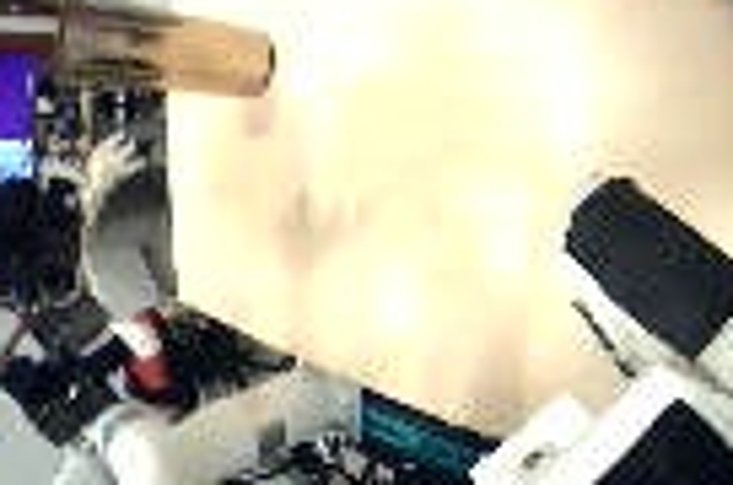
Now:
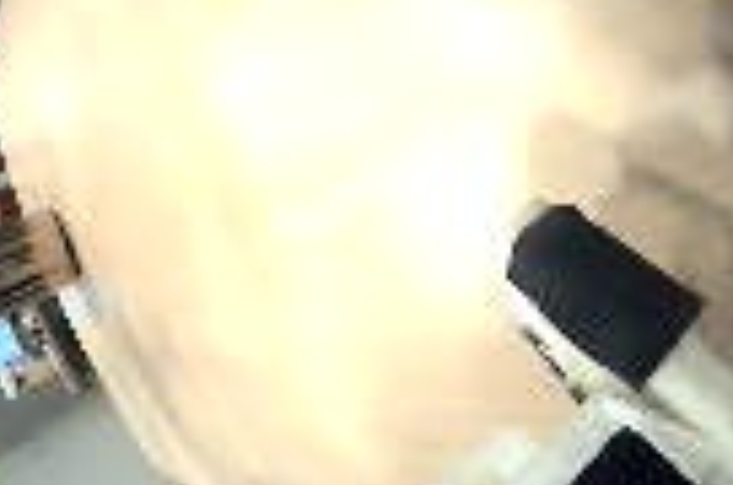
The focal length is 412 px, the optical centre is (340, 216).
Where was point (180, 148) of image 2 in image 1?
[522, 30]
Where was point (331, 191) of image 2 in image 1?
[619, 78]
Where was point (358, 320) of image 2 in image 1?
[602, 139]
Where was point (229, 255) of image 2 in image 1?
[526, 94]
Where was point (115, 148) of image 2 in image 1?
[443, 11]
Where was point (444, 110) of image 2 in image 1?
[680, 66]
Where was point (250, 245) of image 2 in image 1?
[549, 91]
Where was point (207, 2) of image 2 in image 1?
out of view
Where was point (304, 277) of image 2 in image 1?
[580, 113]
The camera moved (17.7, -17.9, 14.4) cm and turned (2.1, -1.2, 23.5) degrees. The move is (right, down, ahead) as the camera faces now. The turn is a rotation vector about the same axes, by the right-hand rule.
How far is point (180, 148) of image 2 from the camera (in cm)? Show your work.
Match in image 1: (522, 30)
Lens distortion: too large to triangulate
Estimated depth ≈ 20.2 cm
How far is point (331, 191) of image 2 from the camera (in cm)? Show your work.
Match in image 1: (619, 78)
Lens distortion: too large to triangulate
Estimated depth ≈ 14.7 cm
